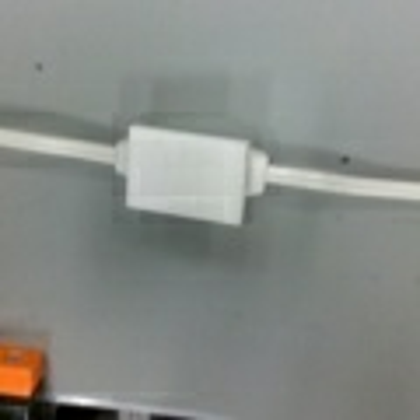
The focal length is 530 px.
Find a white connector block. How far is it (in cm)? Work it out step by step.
Position in the image: (201, 176)
Opposite edges: (121, 166), (246, 183)
Span in pixels = √((246 - 121)² + (183 - 166)²) = 126 px
Physical span ≈ 4.6 cm
Depth = focal length · physical span / span in pixels = 530 · 4.6 / 126 = 19.3 cm
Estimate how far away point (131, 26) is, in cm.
19.7
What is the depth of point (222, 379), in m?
0.245
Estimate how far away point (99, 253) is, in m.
0.227
